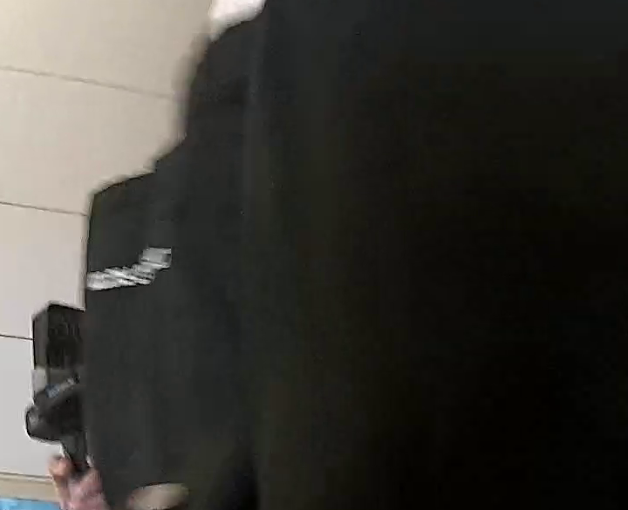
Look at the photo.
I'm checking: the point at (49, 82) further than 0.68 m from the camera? Yes.
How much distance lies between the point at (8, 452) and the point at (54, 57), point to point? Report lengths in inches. 46.9 in.
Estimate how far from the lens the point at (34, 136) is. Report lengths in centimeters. 146.7 cm.
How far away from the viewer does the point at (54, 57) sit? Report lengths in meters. 1.544 m.
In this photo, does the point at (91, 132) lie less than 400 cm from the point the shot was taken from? Yes.
